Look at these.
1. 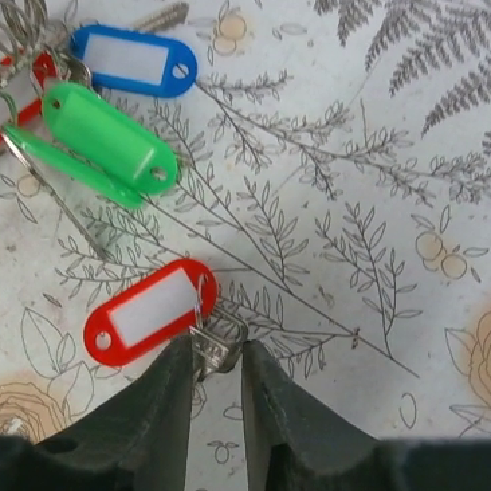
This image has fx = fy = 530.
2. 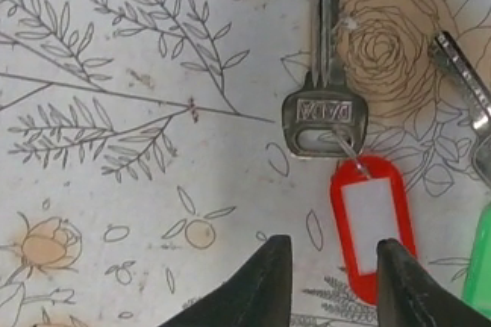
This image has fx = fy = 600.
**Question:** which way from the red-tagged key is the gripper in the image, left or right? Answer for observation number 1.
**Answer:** right

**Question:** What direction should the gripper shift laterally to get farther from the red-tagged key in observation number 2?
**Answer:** left

